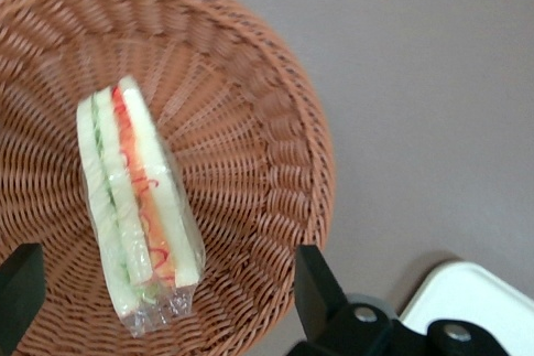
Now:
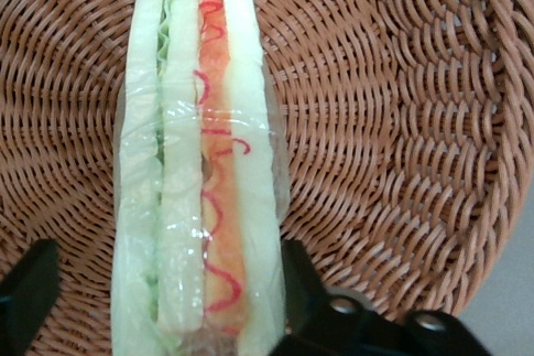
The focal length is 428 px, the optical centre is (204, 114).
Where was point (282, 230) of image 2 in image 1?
[216, 228]
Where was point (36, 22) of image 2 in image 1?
[18, 147]
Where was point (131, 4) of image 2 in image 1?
[74, 118]
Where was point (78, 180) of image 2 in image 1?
[75, 239]
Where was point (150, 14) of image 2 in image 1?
[86, 124]
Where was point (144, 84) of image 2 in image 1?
[94, 166]
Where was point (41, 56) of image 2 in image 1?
[27, 167]
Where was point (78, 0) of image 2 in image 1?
[41, 125]
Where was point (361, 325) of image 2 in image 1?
on the gripper
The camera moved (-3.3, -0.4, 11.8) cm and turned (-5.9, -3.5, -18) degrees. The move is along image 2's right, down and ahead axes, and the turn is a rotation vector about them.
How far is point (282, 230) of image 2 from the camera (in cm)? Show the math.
Same point in image 1: (216, 228)
Lens distortion: small
With the camera's turn undone = (216, 228) rotated by (5.9, 3.5, 18) degrees = (213, 185)
Parallax in x = 213 - 282 = -69 px
Pixels from centre = 213 - 204 = 9 px
Depth = (focal length * move right - pixels from centre * move ahead) / parallax = (428 * (-3.3) - 9 * 11.8) / (-69) = (-1412.4 - 106.2) / (-69) = -1518.6 / (-69) = 22.0 cm
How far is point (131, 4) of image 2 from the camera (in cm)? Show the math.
Same point in image 1: (74, 118)
Lens distortion: small
With the camera's turn undone = (74, 118) rotated by (5.9, 3.5, 18) degrees = (113, 39)
Parallax in y = 39 - 4 = 35 px
Pixels from centre = 39 - 114 = -75 px
Depth = (focal length * move down - pixels from centre * move ahead) / parallax = (428 * (-0.4) - (-75) * 11.8) / 35 = (-171.2 - (-885)) / 35 = 713.8 / 35 = 20.4 cm
